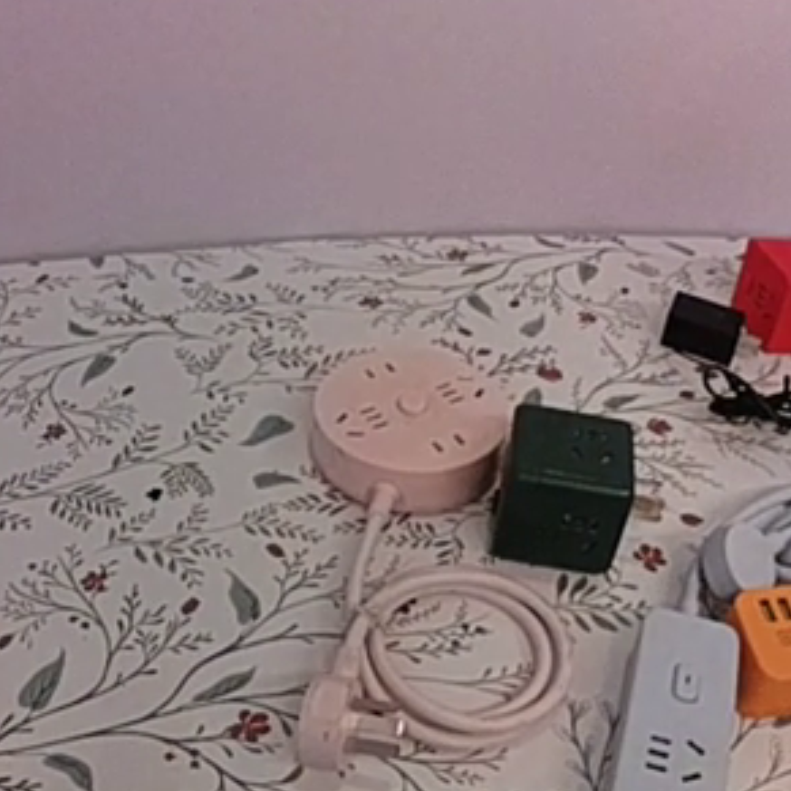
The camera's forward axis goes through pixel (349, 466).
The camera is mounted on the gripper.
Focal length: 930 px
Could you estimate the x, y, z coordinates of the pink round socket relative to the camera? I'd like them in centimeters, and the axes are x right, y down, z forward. [2.9, -2.3, 45.9]
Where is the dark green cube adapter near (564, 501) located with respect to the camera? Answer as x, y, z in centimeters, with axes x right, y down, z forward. [9.4, 1.5, 39.7]
